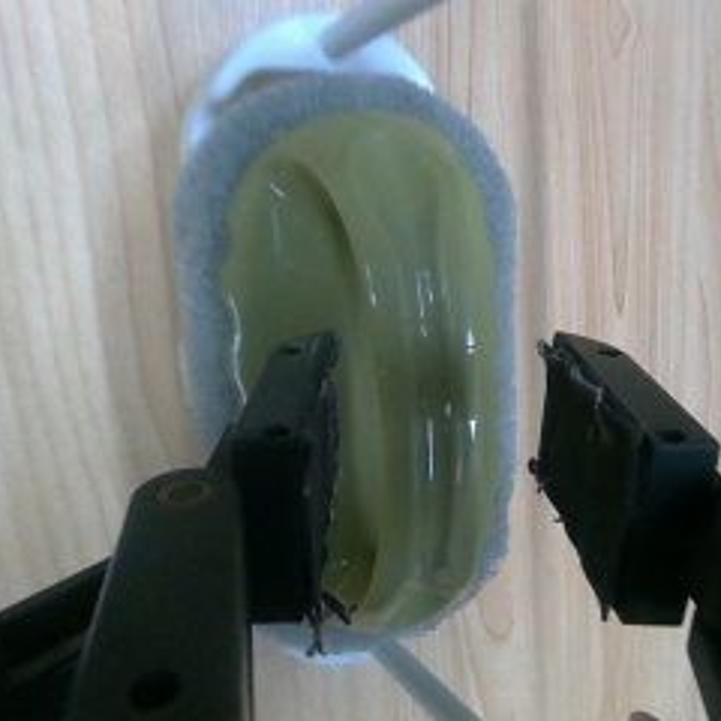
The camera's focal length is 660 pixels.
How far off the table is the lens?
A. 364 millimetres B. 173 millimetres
B
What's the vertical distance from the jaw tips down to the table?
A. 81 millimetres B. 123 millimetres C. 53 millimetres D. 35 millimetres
A
